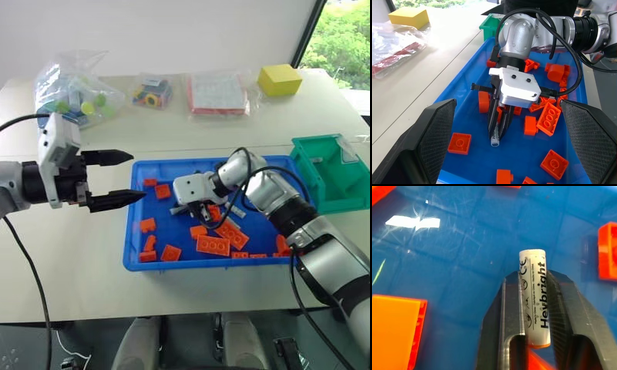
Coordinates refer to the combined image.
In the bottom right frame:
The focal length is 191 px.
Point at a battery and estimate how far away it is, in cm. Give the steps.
Pixel: (533, 295)
Endpoints: (531, 249), (537, 347)
Apparent size = sqrt((537 - 531)^2 + (347 - 249)^2) = 98 px
Physical size: about 4.9 cm
Distance from the camera = focal length * physical size / apparent size = 191 * 4.9 / 98 = 9.6 cm
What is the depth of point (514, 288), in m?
0.085
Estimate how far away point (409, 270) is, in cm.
11.4
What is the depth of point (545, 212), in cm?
13.9
